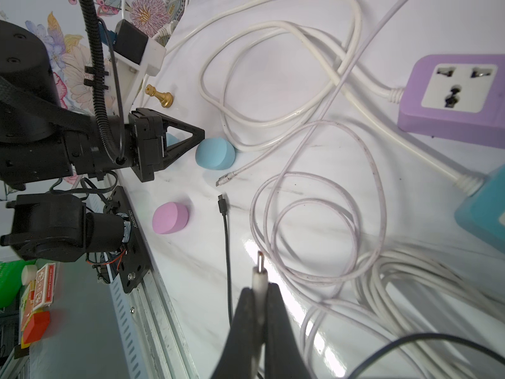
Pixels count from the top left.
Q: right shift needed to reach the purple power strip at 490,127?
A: yes
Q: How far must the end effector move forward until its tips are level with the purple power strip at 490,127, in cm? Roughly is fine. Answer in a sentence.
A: Along where the gripper points, the separation between its tips and the purple power strip at 490,127 is 8 cm.
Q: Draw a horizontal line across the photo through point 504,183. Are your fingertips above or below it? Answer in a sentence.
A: The fingertips appear below point 504,183 in the photo.
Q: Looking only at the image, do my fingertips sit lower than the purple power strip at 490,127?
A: Yes.
